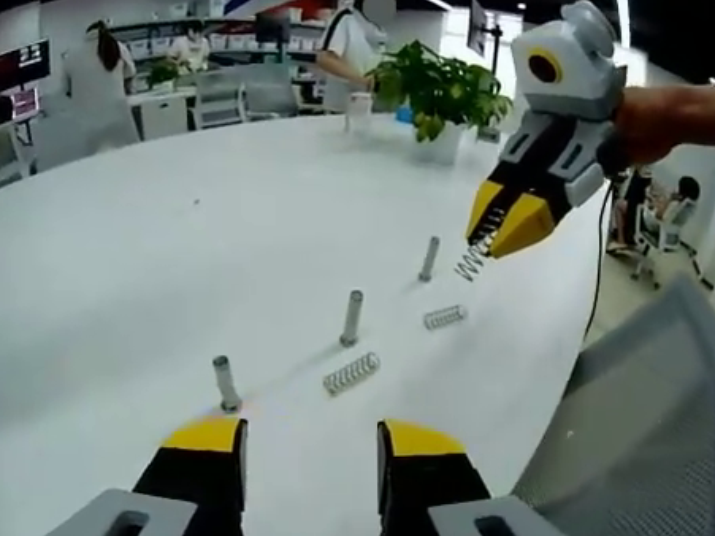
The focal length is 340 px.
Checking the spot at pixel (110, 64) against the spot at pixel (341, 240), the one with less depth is the spot at pixel (341, 240).
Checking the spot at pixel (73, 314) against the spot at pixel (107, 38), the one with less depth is the spot at pixel (73, 314).
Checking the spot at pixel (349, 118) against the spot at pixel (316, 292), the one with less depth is the spot at pixel (316, 292).
